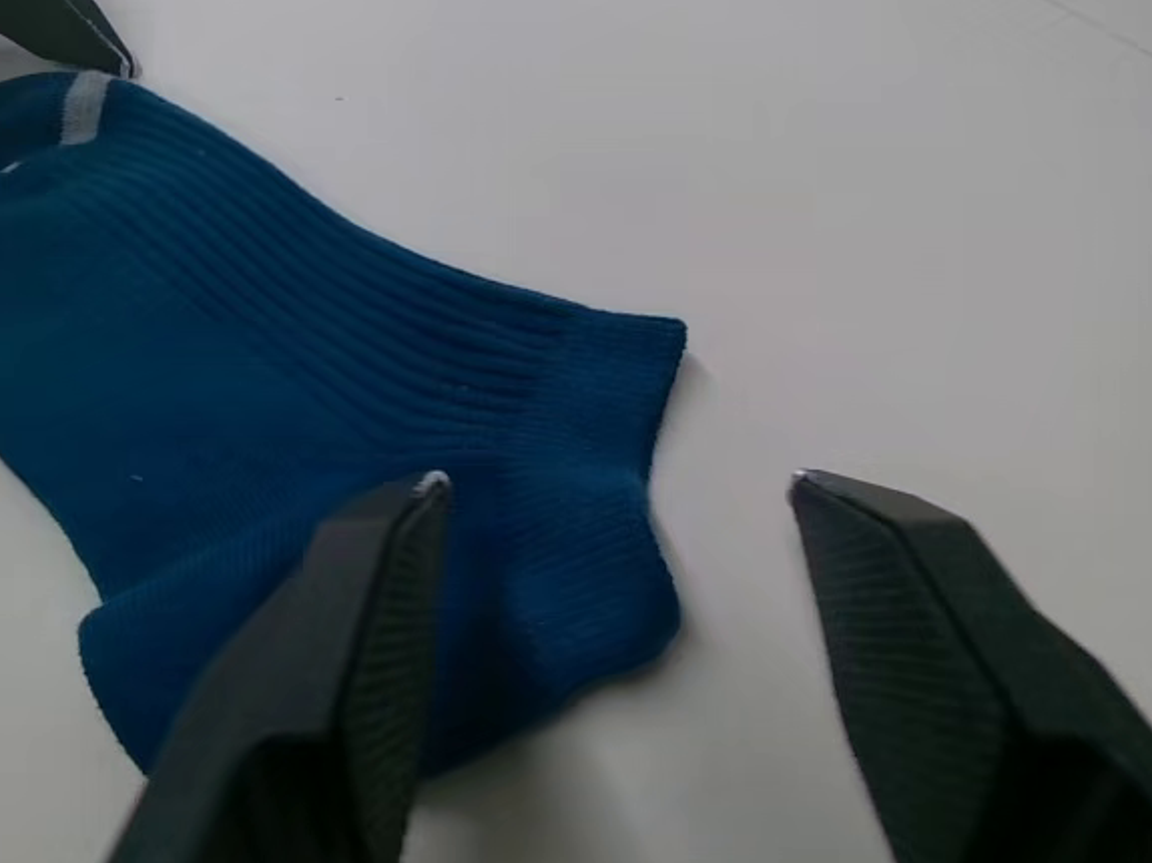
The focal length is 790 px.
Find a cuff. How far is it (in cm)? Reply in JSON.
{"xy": [601, 418], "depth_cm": 13.0}
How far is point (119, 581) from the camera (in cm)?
11.5
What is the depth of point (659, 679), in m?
0.101
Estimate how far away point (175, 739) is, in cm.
6.0
